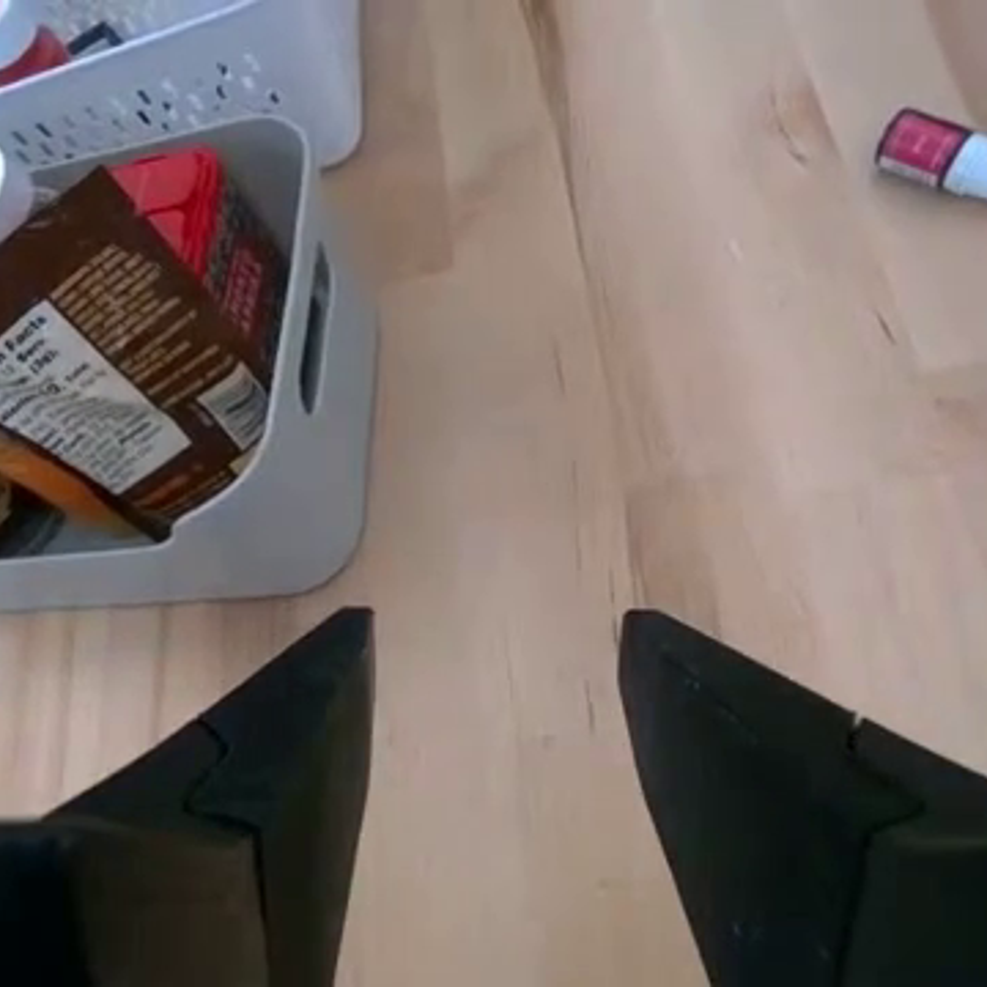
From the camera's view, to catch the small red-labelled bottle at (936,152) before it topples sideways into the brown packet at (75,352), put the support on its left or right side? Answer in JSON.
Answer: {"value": "left"}
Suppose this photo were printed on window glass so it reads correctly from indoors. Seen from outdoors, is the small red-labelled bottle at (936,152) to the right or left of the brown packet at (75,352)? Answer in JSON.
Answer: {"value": "left"}
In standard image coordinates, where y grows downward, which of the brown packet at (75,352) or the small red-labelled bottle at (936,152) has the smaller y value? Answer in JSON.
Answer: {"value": "the small red-labelled bottle"}
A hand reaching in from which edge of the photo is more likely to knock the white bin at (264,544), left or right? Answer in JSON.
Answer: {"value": "left"}
